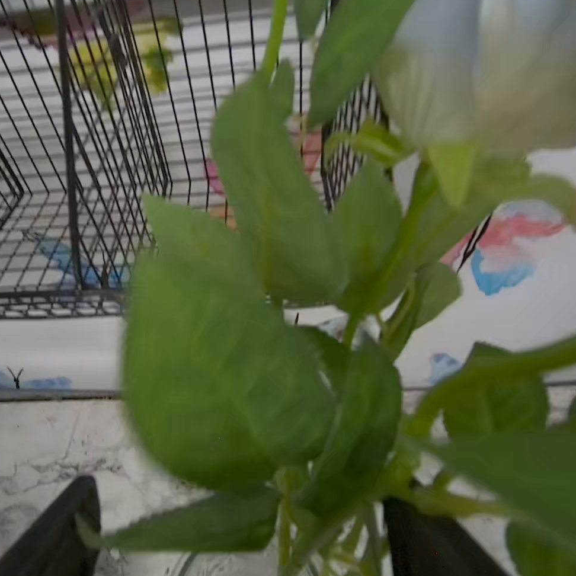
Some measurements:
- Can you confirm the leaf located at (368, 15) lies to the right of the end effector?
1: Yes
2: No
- 1
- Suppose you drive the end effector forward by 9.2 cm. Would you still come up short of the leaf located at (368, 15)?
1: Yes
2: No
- 2
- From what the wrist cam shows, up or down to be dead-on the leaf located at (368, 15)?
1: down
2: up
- 2
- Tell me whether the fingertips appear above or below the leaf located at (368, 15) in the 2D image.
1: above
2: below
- 2
